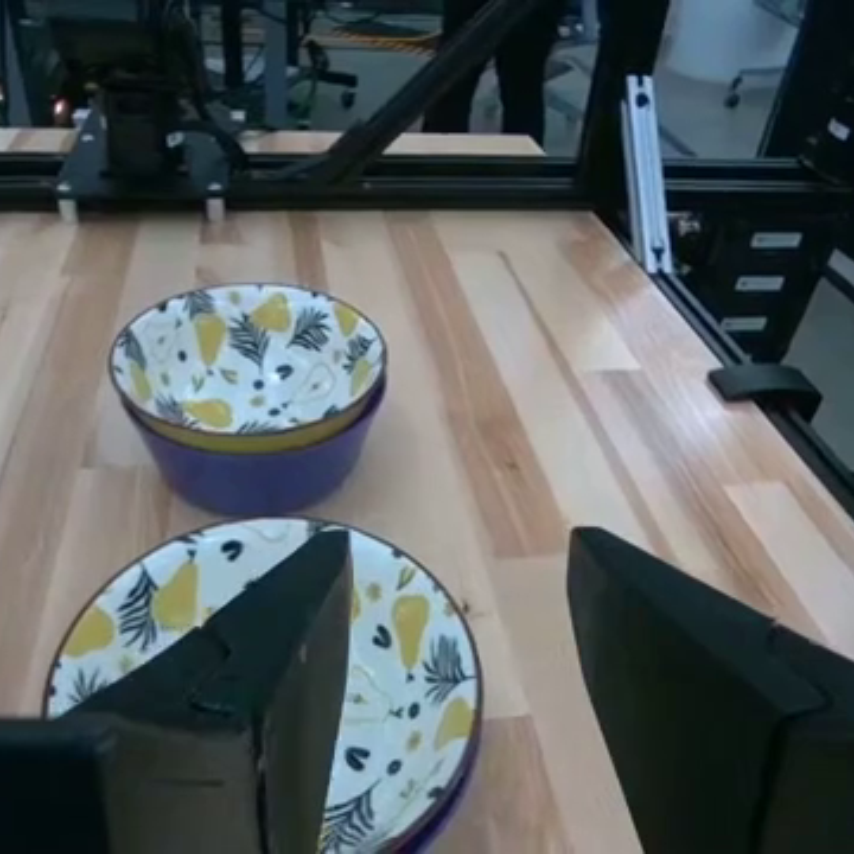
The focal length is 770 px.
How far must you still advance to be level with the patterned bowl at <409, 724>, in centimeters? 9.8 centimeters.
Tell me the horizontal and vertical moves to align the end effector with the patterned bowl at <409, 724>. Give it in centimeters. Left: 0.7 centimeters / down: 11.2 centimeters.
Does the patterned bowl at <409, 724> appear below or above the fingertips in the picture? Below.
